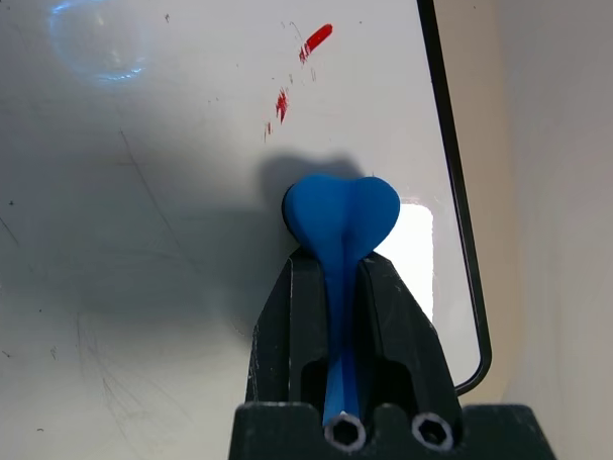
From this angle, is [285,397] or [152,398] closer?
[285,397]

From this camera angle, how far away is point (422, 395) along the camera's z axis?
72 mm

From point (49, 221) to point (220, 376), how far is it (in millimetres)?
70

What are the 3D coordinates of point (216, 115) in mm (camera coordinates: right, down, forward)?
(-25, -32, 110)

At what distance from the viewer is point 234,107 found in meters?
0.11

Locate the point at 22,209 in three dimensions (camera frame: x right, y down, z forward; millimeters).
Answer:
(-77, -5, 106)

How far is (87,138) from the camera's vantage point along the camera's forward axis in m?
0.10

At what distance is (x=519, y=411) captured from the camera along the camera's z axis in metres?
0.07

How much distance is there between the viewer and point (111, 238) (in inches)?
4.43

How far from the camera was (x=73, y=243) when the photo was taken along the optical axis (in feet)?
0.36

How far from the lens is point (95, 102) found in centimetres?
10.3

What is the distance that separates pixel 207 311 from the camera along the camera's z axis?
0.12 metres

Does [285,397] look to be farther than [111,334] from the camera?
No

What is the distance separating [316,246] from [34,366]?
92 mm

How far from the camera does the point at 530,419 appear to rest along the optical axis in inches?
2.55

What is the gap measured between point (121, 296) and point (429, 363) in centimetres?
8.9

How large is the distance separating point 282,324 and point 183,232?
0.154 feet

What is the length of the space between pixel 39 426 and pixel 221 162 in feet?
0.33

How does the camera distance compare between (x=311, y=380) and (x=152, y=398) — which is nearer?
(x=311, y=380)

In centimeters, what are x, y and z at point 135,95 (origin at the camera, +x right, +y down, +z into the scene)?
(-4.5, -3.6, 10.5)

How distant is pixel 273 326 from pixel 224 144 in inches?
2.14
